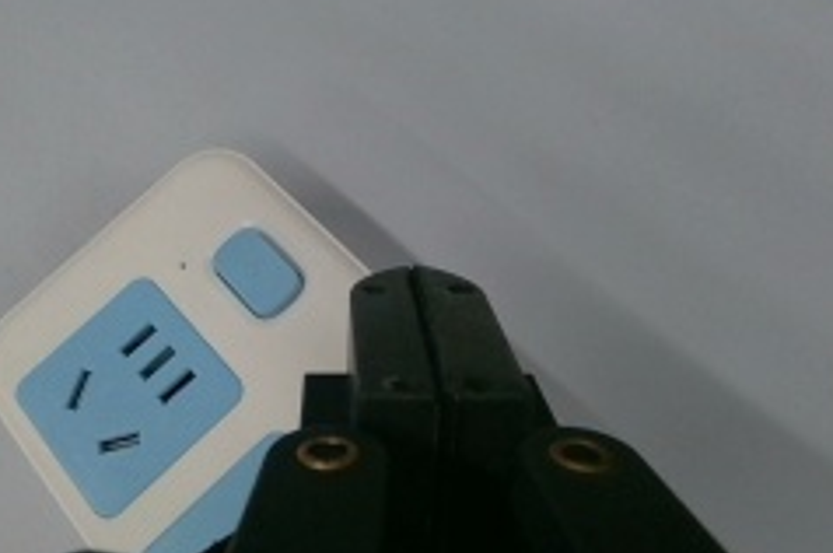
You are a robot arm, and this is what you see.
**Question:** how far away is the small blue button from the camera in this shot
[centimetres] Just the number.
**Answer:** 14.5

**Question:** How wide must the gripper open to fit around the small blue button (centimetres)? Just the number.
**Answer:** 1.2

